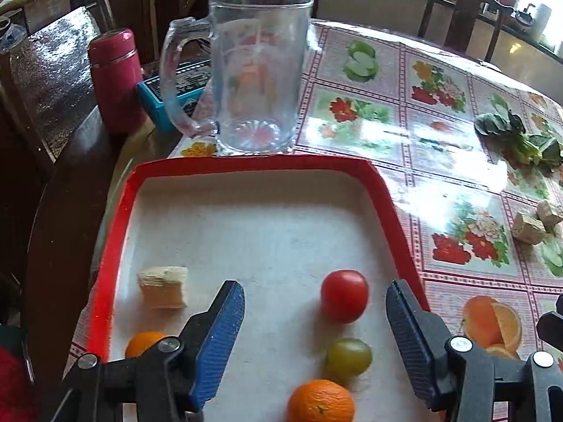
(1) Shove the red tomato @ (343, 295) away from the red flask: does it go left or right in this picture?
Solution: Right
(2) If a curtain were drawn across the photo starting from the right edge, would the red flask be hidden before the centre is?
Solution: No
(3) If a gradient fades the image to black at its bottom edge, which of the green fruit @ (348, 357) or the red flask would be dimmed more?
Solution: The green fruit
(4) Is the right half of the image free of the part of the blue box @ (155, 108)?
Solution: Yes
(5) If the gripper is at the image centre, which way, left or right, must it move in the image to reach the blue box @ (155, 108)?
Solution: Left
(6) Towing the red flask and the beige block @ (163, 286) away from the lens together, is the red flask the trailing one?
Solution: No
